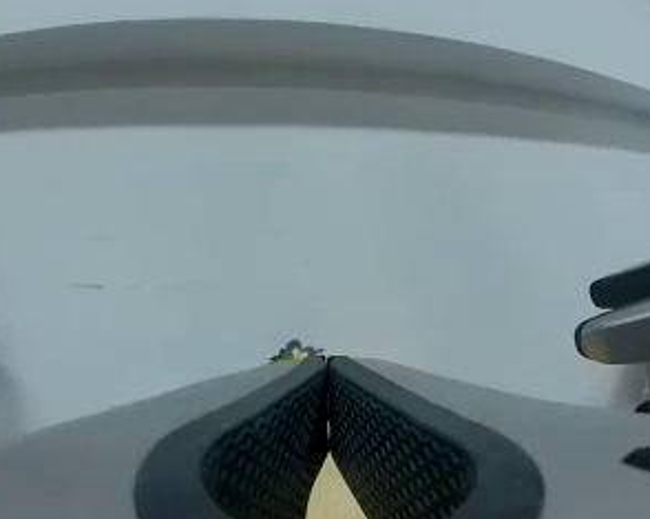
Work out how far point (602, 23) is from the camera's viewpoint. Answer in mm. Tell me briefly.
Roughly 715mm.

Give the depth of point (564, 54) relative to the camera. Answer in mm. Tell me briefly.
Close to 665mm.

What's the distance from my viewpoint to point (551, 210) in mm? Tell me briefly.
Close to 826mm.

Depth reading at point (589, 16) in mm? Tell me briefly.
The depth is 702mm.

